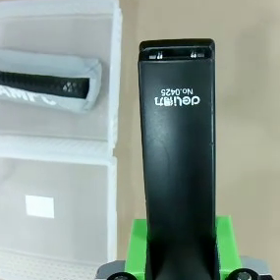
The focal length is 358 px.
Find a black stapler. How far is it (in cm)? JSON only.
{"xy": [176, 193], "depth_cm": 12.2}
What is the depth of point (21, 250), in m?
0.565
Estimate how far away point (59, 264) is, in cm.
55.1
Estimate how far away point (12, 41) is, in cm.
50.8
